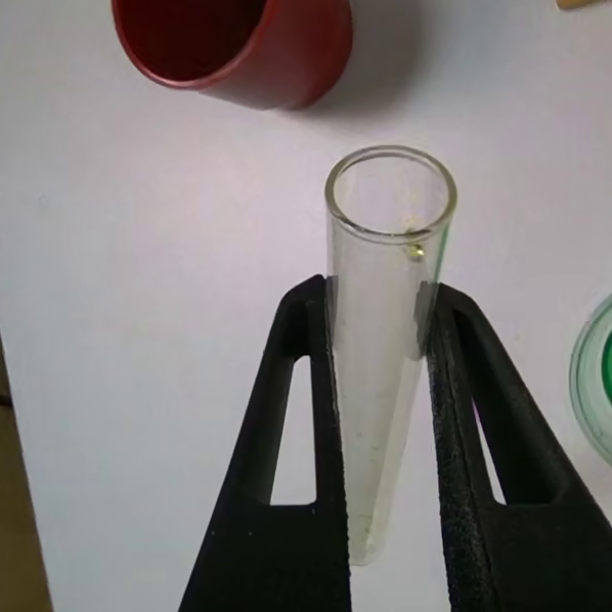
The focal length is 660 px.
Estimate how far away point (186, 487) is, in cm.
41.0
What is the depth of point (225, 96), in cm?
29.1
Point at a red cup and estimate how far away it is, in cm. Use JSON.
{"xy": [231, 26], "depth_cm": 34.4}
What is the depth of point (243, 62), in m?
0.258
